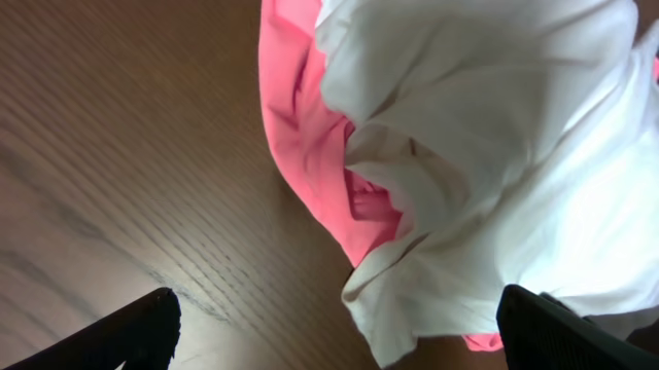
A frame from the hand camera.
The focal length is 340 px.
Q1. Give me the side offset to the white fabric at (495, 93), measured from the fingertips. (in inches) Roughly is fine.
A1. Centering the tool tip on the white fabric at (495, 93) calls for a sideways translation of 3 inches to the right.

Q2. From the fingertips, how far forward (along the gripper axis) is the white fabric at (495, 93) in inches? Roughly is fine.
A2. Moving straight along its axis, the tool tip reaches the level of the white fabric at (495, 93) after 4 inches.

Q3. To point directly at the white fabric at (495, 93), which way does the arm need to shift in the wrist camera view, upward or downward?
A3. To be aimed dead at the white fabric at (495, 93), I should move in my camera view up.

